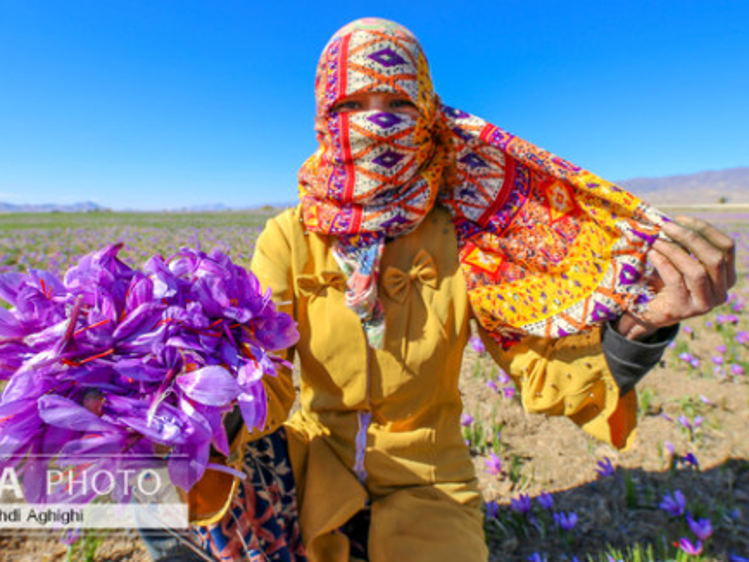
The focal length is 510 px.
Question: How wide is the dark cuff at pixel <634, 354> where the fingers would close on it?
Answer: 9.3 cm

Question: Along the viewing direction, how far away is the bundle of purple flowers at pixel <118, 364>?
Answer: 49.0 cm

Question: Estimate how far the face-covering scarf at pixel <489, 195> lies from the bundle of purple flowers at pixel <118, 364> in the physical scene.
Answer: 63.9 cm

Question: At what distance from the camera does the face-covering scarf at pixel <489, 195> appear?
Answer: 87.6 cm

